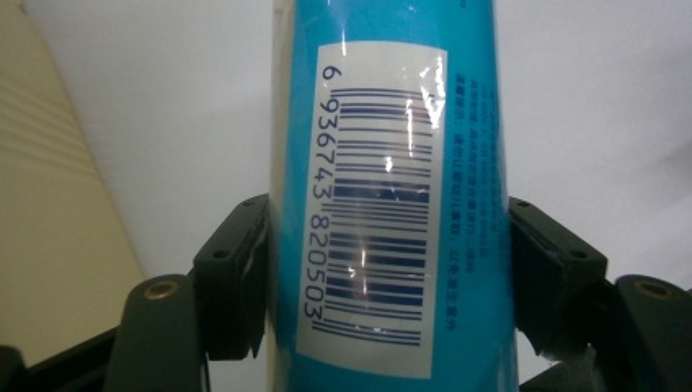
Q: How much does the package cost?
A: Can't tell from the photo.
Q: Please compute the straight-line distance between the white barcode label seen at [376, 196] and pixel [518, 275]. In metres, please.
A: 0.039 meters
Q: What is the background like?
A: A plain, whitish surface.
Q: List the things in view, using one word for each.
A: package, barcode, gripper
